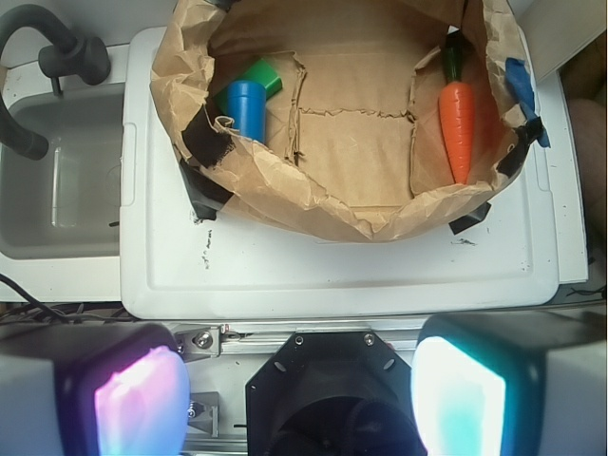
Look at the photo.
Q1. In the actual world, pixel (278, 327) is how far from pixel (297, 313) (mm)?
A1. Approx. 21 mm.

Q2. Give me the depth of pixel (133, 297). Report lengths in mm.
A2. Approx. 284 mm.

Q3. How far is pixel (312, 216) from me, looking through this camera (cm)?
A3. Approx. 17.7 cm.

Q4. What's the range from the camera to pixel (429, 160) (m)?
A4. Approx. 0.279 m.

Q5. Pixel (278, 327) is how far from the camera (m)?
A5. Approx. 0.277 m.

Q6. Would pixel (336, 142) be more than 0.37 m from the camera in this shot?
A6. No.

